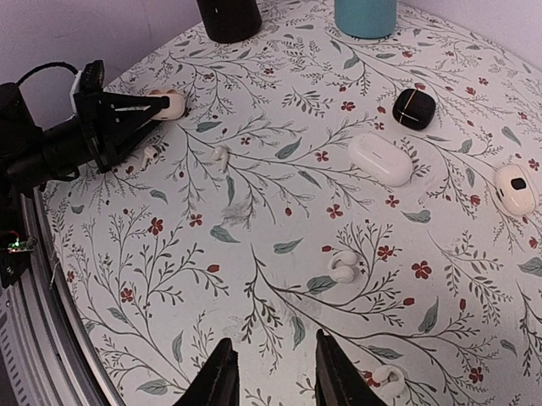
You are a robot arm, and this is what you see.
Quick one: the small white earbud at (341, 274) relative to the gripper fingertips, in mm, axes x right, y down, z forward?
(52, 4, 122)
